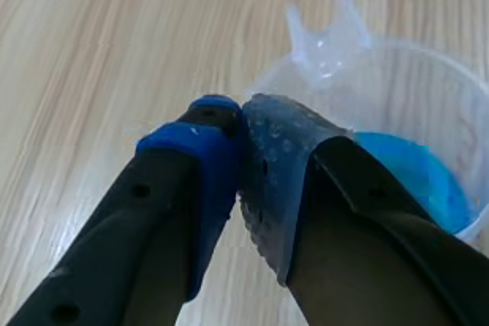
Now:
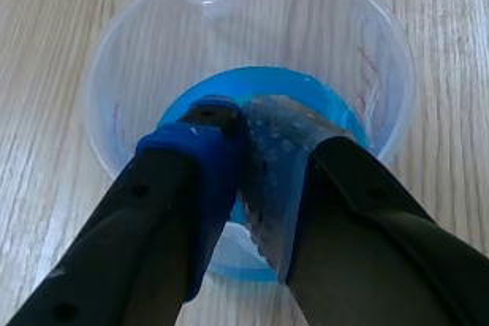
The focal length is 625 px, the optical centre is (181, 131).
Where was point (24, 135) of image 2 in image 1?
hidden
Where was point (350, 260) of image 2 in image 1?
on the gripper
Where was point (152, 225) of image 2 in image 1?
on the gripper
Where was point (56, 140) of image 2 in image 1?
hidden
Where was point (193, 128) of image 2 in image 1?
on the gripper
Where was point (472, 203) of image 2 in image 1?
out of view
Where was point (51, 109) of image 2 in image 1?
hidden
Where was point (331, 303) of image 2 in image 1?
on the gripper
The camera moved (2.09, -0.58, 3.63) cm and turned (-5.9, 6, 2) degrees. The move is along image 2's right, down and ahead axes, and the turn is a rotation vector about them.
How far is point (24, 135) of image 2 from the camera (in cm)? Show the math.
In image 1: hidden, so can't triangulate
Depth ≈ 28.1 cm
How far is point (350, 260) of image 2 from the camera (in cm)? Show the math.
In image 1: it moves with the camera, so can't triangulate
Depth ≈ 8.8 cm
